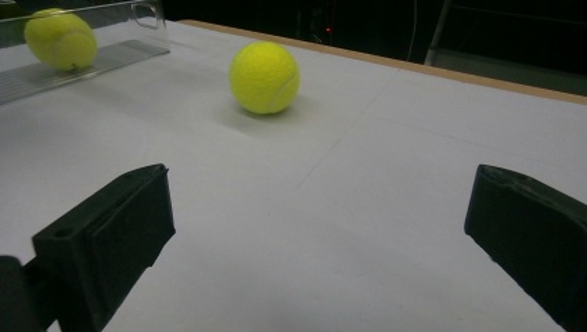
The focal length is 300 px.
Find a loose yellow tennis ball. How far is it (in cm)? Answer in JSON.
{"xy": [265, 76], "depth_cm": 25.4}
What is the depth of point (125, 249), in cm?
6.6
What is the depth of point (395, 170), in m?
0.23
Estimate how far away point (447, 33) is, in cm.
142.3
